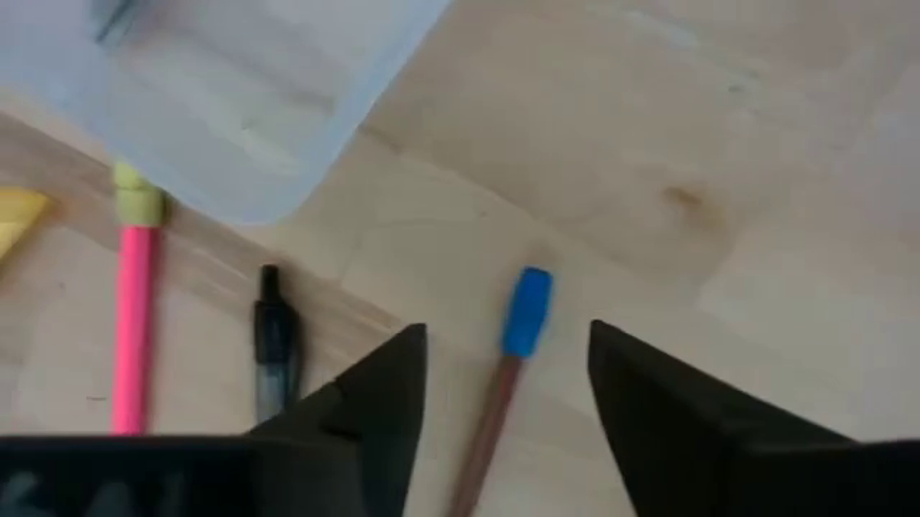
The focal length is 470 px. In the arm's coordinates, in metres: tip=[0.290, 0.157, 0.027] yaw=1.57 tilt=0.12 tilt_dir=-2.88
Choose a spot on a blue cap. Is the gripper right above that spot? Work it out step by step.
Blue cap: pixel (528, 312)
Where the gripper would land: (500, 296)
Offset right in the picture ≈ 0.008 m
Offset up in the picture ≈ -0.003 m
Picture right, in the arm's axes = (cos(yaw), sin(yaw)) = (cos(1.57), sin(1.57)) = (0.001, 1.000)
Picture up, in the arm's axes = (-sin(yaw), cos(yaw)) = (-1.000, 0.001)
Move = offset right * picture right + offset up * picture up = 0.008 * (0.001, 1.000) + (-0.003) * (-1.000, 0.001) = (0.003, 0.008) m
Goal = tip + move = (0.290, 0.157) + (0.003, 0.008) = (0.293, 0.165) m
Length of the move = sqrt(0.003^2 + 0.008^2) = 0.009 m
Lined up (within 0.02 m)? 0.009 < 0.02, so yes
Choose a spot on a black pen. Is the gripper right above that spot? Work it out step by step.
Black pen: pixel (275, 352)
Where the gripper would land: (500, 296)
Offset right in the picture ≈ -0.067 m
Offset up in the picture ≈ -0.016 m
Picture right, in the arm's axes = (cos(yaw), sin(yaw)) = (cos(1.57), sin(1.57)) = (0.001, 1.000)
Picture up, in the arm's axes = (-sin(yaw), cos(yaw)) = (-1.000, 0.001)
Move = offset right * picture right + offset up * picture up = -0.067 * (0.001, 1.000) + (-0.016) * (-1.000, 0.001) = (0.016, -0.067) m
Goal = tip + move = (0.290, 0.157) + (0.016, -0.067) = (0.306, 0.090) m
Length of the move = sqrt(0.016^2 + (-0.067)^2) = 0.069 m
Lined up (within 0.02 m)? 0.069 >= 0.02, so no
